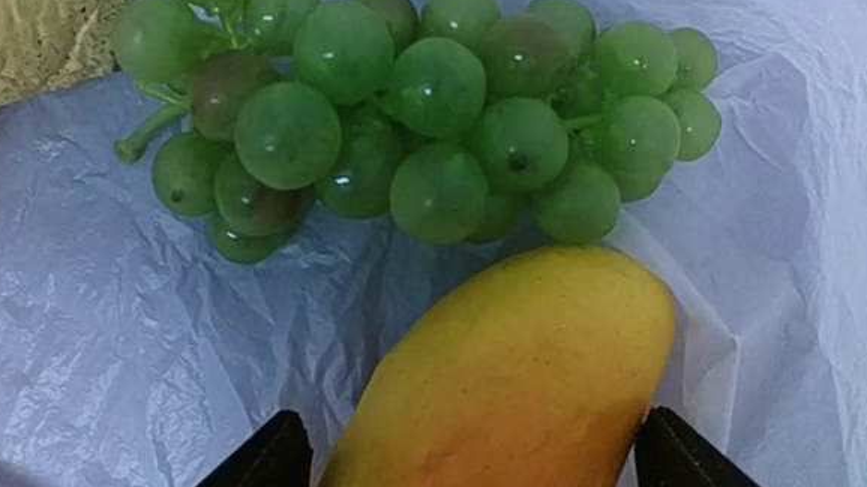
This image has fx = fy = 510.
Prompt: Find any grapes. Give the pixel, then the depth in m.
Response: [429, 114], 0.089 m

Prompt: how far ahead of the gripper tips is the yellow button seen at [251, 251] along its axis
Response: I don't see a yellow button.

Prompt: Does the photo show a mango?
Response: Yes

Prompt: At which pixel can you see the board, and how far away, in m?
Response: I don't see any board in this image.

